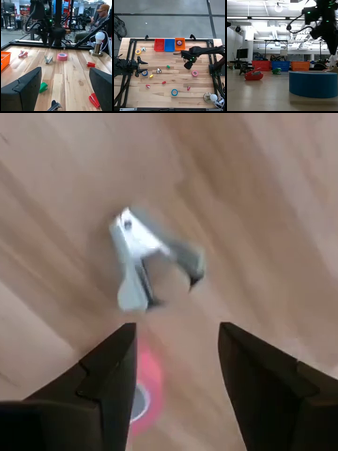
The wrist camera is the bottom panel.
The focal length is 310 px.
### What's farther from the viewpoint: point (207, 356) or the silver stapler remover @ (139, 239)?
Probably point (207, 356).

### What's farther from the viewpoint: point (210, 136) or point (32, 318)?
Probably point (32, 318).

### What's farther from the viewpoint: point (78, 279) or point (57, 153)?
Probably point (78, 279).

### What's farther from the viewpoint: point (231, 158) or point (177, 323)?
Probably point (177, 323).

